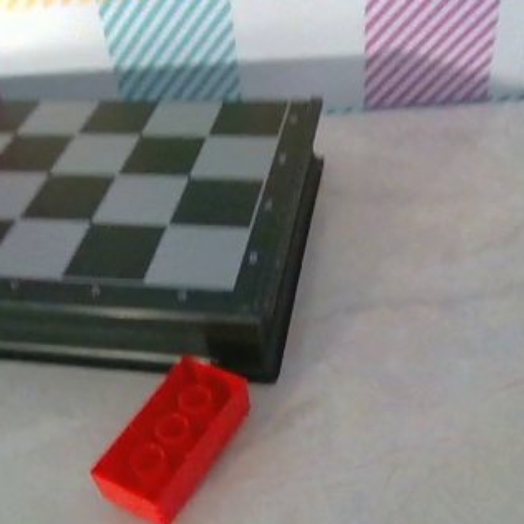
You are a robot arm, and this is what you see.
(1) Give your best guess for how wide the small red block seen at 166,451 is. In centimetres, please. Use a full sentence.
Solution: The physical width of the small red block seen at 166,451 comes out to 3.6 cm.
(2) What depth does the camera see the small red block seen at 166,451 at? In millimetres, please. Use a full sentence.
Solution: Relative to the camera, the small red block seen at 166,451 sits at a depth of 250 mm.
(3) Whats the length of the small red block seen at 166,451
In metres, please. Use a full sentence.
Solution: The longest visible dimension of the small red block seen at 166,451 is 0.065 m.
